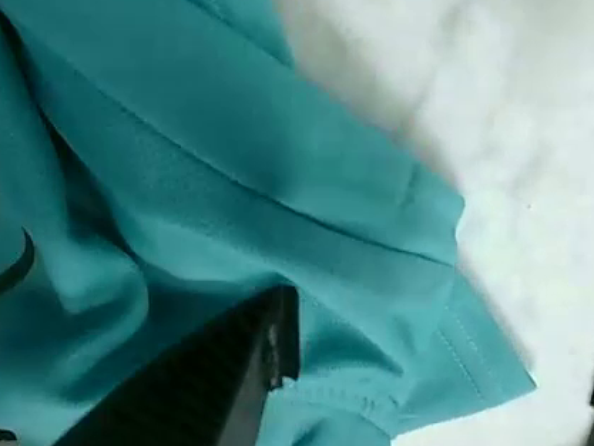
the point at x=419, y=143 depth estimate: 0.155 meters
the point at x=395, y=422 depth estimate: 0.204 meters
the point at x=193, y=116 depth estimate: 0.139 meters
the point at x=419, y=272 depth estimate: 0.162 meters
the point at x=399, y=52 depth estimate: 0.143 meters
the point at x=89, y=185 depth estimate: 0.158 meters
